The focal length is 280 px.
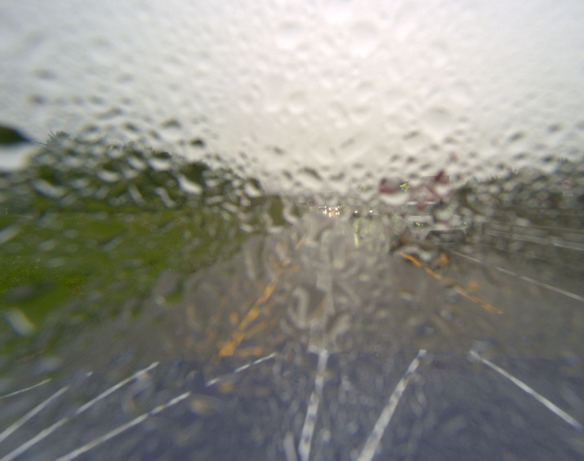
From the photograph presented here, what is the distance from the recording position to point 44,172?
52935 mm

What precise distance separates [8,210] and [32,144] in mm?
13259

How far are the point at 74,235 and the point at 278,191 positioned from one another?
391 inches

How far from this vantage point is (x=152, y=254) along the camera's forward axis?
11515 mm

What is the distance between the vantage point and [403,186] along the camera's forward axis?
31.9 meters

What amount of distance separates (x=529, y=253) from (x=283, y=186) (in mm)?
12391

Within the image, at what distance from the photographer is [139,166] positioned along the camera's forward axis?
54692 mm

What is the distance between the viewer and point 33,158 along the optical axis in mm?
55355

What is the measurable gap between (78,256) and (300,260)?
7.11m

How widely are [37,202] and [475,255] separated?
5635 cm

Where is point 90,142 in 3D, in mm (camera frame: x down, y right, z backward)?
(-14527, -31978, -49614)

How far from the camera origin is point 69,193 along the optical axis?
42.9 meters

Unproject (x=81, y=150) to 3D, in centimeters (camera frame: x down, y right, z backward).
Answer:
(-1269, -3214, -4804)

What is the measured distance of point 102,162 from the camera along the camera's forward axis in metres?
46.7

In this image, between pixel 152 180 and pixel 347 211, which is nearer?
pixel 347 211

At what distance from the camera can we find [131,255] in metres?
11.1

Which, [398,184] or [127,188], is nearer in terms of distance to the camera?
[398,184]

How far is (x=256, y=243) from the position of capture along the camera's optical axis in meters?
13.6

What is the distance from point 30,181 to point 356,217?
2153 inches

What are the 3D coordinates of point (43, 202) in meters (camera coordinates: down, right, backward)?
(-4.26, -34.67, -45.29)

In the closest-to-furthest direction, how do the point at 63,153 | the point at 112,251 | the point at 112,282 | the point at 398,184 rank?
the point at 112,282, the point at 112,251, the point at 398,184, the point at 63,153

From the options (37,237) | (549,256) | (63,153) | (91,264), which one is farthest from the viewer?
(63,153)

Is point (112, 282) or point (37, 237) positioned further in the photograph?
point (37, 237)
